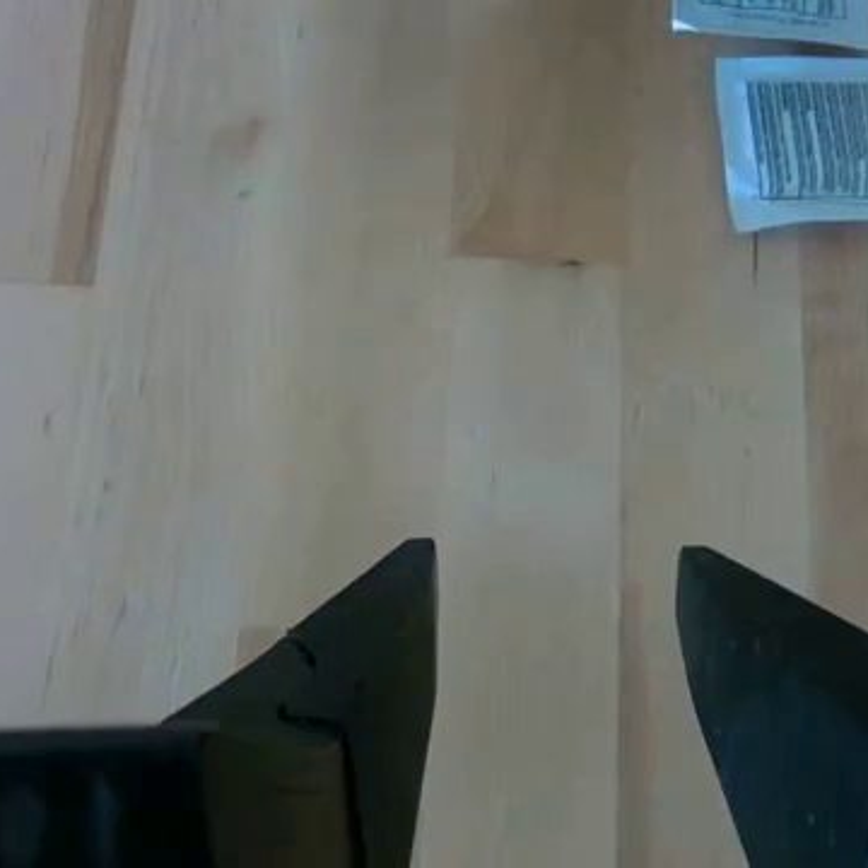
Input: From the wrist camera, does the square white packet located at 823,116 show up left or right of the gripper?
Output: right
Input: how far till the fingertips are even with the square white packet located at 823,116
I need it in centimeters. No need to be exact. Leave out the unit.
Output: 13
Input: how far is the square white packet located at 823,116 off the gripper line vertically in the hand cam
I need it in centimeters. No need to be exact. Leave out the unit. Positive means down.
Output: -7
